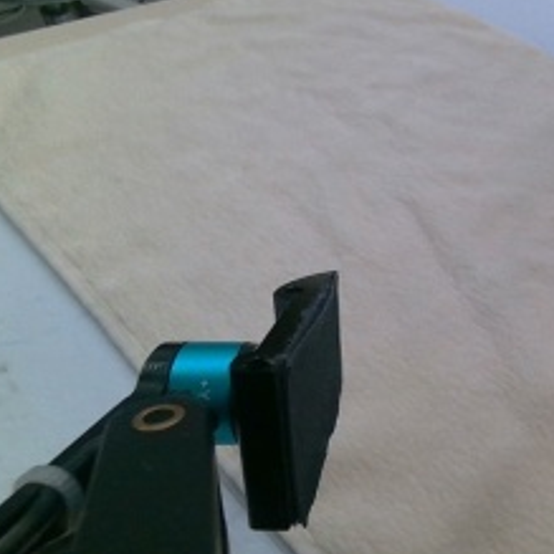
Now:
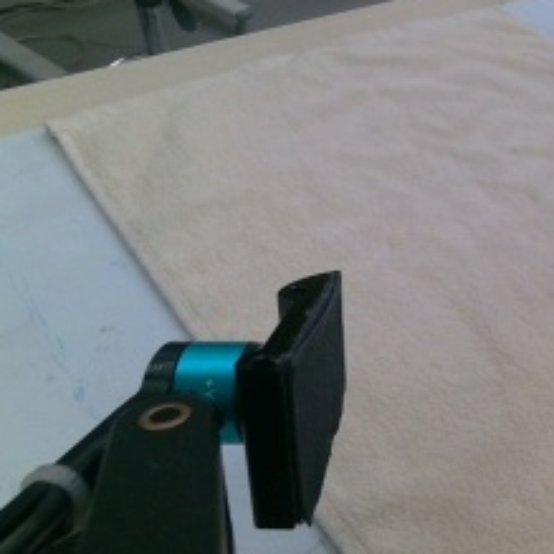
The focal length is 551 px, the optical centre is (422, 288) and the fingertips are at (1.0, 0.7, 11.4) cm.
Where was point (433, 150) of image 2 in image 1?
[297, 90]
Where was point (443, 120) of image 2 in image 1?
[308, 65]
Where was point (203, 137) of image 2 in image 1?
[65, 92]
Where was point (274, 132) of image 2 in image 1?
[137, 84]
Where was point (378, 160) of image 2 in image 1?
[240, 101]
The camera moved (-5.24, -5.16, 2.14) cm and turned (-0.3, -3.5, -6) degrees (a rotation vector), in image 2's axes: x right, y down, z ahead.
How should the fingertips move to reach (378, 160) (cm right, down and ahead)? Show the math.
Match in image 1: (240, 101)
Lens distortion: small
Corrected for the turn = (240, 101) rotated by (0.3, 3.5, 6) degrees = (296, 85)
Shift in x = 296 − 378 = -82 px
Pixels from centre = 296 − 422 = -126 px
Depth = (focal length × move right − pixels from centre × move ahead) / shift = (551 × (-5.24) − (-126) × 2.14) / (-82) = (-2887.24 − (-269.64)) / (-82) = -2617.6 / (-82) = 31.9 cm
Right of the camera = (x − centre x) × depth / focal length = (378 − 422) × 31.9 / 551 = -2.5 cm
Down from the camera = (y − centre y) × depth / focal length = (160 − 288) × 31.9 / 551 = -7.4 cm
Offset = (right, down, depth) − fingertips = (-2.5, -7.4, 31.9) − (1.0, 0.7, 11.4) = (-3.5, -8.1, 20.5) cm
Between the fingers? no
